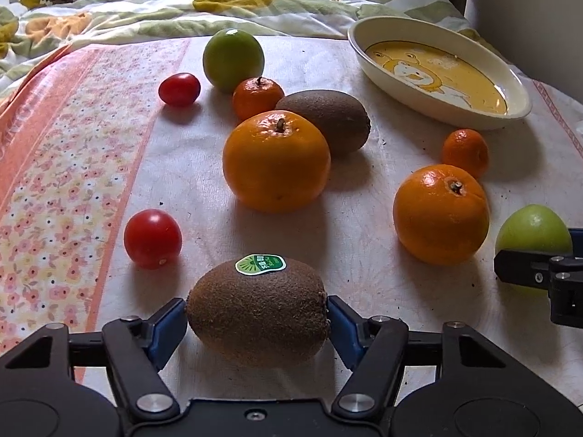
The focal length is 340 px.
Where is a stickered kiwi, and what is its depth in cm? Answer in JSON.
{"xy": [258, 312], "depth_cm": 12.3}
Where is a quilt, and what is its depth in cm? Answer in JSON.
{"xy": [169, 1], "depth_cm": 84.2}
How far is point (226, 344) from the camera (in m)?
0.127
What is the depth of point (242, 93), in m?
0.235
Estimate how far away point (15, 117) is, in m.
0.268
